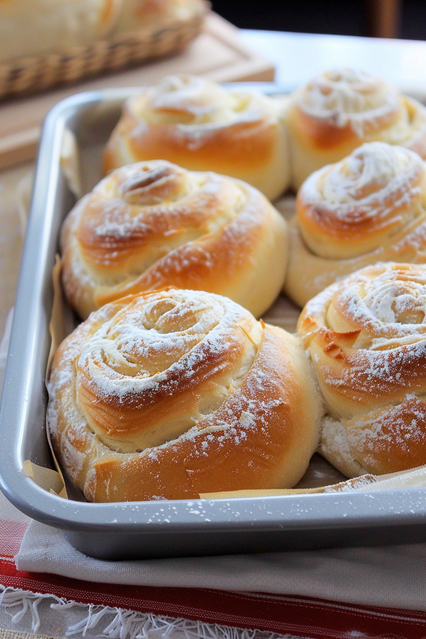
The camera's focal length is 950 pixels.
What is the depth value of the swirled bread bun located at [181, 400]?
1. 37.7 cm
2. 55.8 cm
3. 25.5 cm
1. 37.7 cm
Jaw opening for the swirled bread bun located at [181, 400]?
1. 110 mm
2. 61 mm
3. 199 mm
1. 110 mm
